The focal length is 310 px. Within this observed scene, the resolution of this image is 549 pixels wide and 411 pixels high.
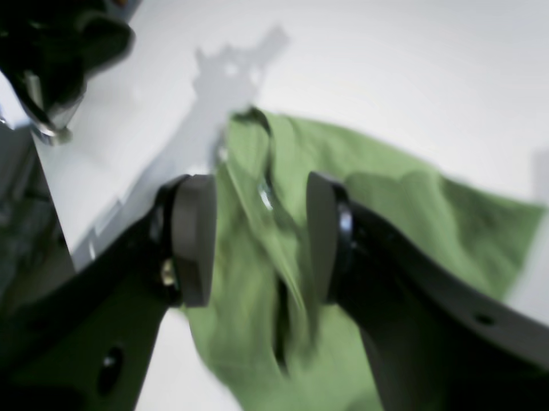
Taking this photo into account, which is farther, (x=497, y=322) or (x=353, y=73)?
(x=353, y=73)

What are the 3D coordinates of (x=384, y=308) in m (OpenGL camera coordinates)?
(0.025, -0.024, -0.073)

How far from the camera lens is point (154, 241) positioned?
0.081 meters

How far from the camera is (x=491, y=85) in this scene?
21.6 centimetres

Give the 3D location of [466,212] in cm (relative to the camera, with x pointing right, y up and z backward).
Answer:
(12.1, -0.5, -20.6)

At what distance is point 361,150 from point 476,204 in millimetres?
87

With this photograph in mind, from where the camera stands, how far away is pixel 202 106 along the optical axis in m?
0.366

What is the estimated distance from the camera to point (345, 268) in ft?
0.282

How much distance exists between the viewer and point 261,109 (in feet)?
1.038

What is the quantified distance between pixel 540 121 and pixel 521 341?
20.5 cm

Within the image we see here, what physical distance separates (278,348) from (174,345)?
0.378 ft

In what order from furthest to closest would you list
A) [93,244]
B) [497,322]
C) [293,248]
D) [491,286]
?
[93,244] → [293,248] → [491,286] → [497,322]

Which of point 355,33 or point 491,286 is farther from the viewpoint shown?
point 355,33

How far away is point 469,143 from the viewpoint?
213mm

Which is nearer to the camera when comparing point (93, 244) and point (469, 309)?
point (469, 309)

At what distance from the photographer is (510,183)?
19.6cm

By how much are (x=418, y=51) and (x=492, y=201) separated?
130 millimetres

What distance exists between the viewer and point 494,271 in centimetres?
18.9

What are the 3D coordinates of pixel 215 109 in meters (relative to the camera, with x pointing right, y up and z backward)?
(-0.067, 0.109, -0.352)

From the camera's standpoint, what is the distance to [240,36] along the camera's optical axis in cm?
36.5

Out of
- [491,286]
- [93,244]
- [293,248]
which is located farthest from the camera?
[93,244]

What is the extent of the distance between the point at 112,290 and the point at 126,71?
522 mm

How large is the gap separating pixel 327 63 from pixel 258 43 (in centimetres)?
9.9
